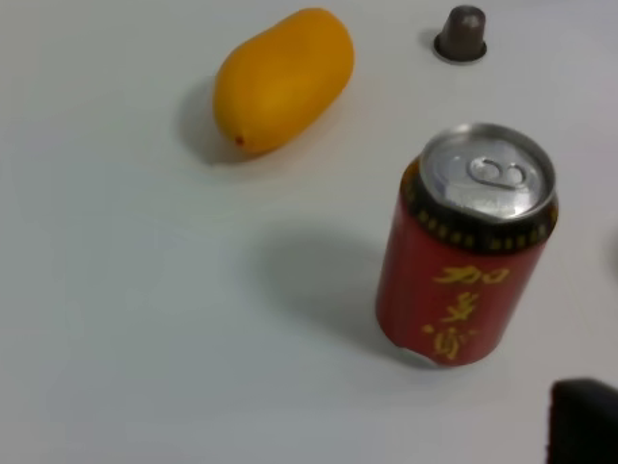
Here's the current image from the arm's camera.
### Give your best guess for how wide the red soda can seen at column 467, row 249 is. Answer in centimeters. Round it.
6 cm

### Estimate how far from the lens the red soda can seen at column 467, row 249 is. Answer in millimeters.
336 mm

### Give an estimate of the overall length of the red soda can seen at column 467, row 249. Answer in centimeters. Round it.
12 cm

